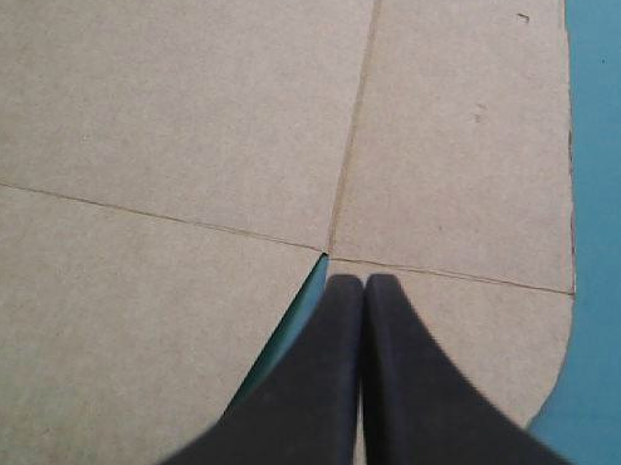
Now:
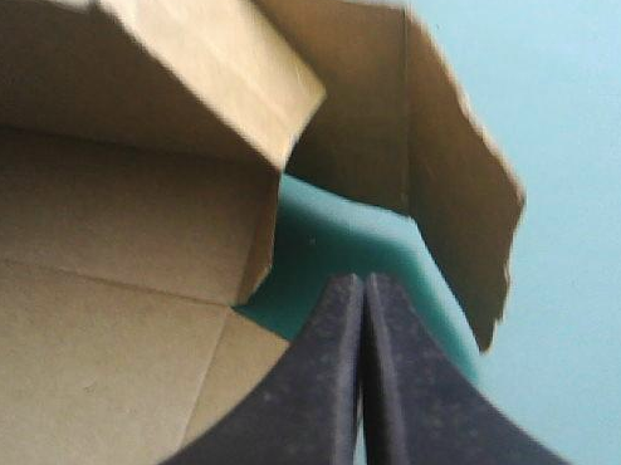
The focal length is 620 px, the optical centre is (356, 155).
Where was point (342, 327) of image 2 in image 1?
on the gripper
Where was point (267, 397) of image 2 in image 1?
on the gripper
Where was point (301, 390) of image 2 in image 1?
on the gripper
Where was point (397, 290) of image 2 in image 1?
on the gripper
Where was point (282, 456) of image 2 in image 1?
on the gripper
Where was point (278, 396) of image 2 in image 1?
on the gripper
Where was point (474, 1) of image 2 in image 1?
out of view
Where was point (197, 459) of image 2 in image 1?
on the gripper
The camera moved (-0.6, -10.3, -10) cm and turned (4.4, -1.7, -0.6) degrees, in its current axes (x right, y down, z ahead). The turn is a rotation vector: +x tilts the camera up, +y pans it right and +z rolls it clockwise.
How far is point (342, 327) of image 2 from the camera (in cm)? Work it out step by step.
In image 1: it moves with the camera, so can't triangulate
Estimated depth ≈ 9.6 cm
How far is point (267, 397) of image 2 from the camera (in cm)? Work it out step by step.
In image 1: it moves with the camera, so can't triangulate
Estimated depth ≈ 7.7 cm
